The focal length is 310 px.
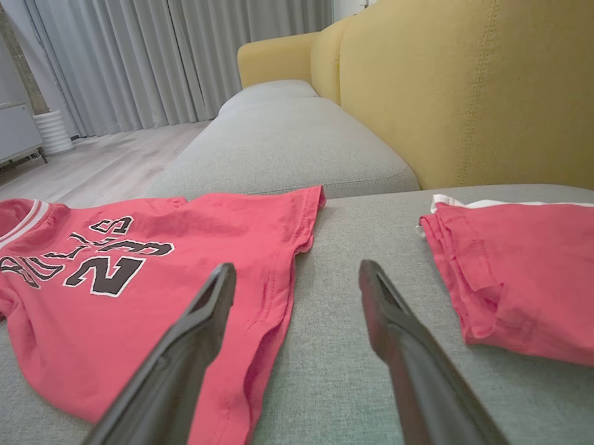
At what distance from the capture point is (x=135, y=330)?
0.662ft

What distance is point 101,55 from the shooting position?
318.8cm

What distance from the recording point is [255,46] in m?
2.696

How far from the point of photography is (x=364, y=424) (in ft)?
0.465

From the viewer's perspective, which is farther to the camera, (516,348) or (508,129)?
(508,129)

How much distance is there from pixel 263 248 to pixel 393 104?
0.628 metres

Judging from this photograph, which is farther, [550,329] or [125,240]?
[125,240]

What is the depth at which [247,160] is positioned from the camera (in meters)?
0.637

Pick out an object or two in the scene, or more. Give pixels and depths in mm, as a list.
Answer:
- cushion (557, 400): 143 mm
- jersey (145, 266): 262 mm

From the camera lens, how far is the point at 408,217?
1.061ft

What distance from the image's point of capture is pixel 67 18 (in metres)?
3.024

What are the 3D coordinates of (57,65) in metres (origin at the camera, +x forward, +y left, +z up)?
(3.188, 2.500, 1.639)

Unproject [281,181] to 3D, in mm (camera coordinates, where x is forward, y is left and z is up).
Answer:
(567, 29, 75)

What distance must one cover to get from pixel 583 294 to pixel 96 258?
37.1 centimetres

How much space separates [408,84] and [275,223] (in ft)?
1.709

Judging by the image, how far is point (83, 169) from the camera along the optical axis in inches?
88.33

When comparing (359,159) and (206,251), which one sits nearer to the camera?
(206,251)

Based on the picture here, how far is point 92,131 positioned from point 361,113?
3.582 m
